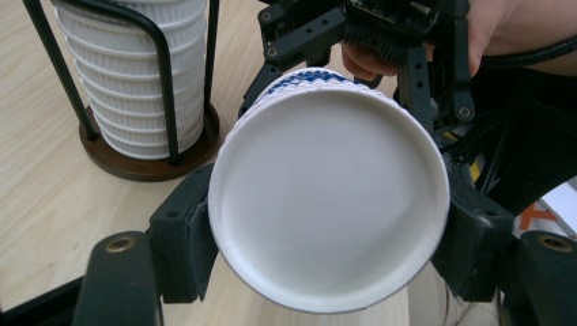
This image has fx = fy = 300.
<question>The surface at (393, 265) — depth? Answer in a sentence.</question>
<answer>The surface at (393, 265) sits about 7.9 centimeters away.</answer>
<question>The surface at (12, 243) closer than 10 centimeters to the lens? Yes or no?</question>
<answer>no</answer>
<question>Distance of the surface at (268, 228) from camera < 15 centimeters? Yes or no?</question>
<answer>yes</answer>
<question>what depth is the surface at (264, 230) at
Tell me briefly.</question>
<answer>Depth: 8.0 centimeters.</answer>
